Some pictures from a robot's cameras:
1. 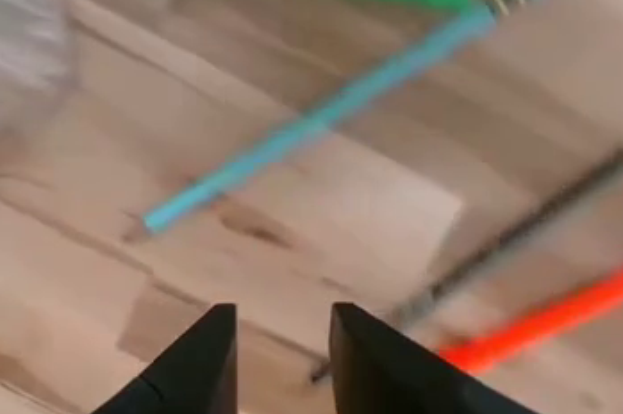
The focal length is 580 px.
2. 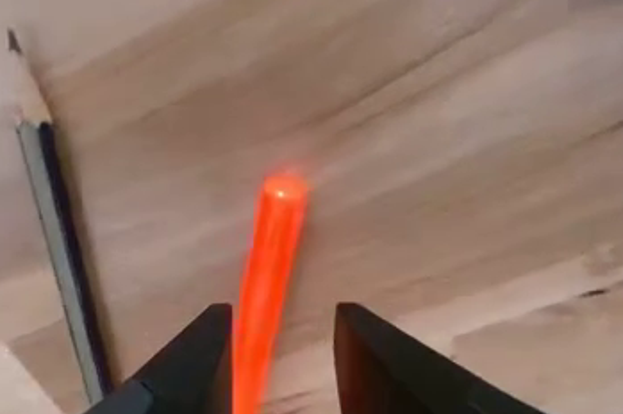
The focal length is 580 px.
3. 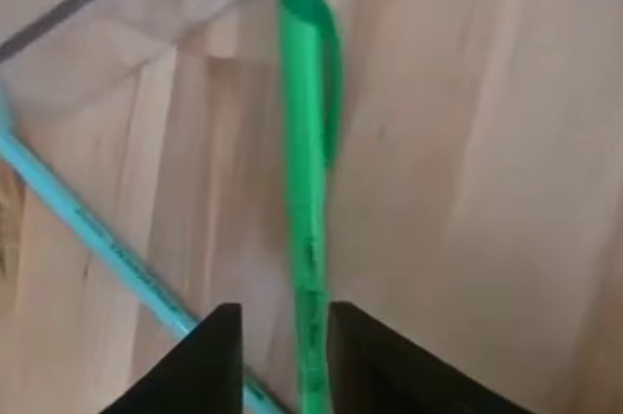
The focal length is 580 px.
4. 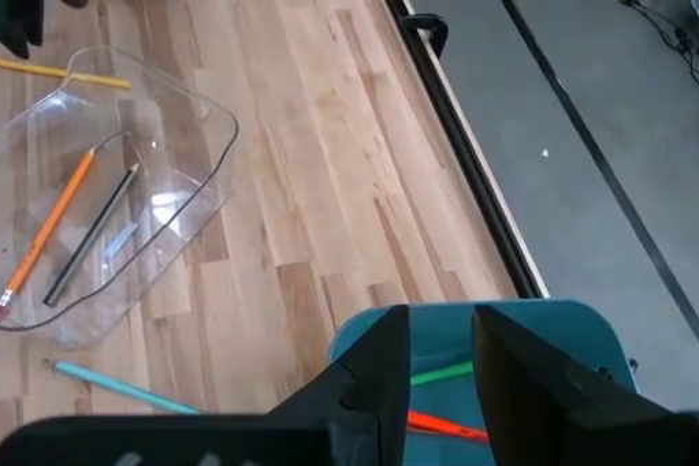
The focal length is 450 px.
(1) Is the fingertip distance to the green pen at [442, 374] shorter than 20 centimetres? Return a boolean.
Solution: false
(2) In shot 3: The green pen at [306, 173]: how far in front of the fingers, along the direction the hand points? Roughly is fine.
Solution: approximately 7 centimetres
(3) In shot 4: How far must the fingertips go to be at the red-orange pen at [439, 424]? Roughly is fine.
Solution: approximately 38 centimetres
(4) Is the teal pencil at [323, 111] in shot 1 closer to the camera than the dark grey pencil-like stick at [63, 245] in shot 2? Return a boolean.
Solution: false
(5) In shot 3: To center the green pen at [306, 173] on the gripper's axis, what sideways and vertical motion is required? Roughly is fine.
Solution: right: 1 centimetre, up: 1 centimetre
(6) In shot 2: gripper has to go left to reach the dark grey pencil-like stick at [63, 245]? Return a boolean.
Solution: true
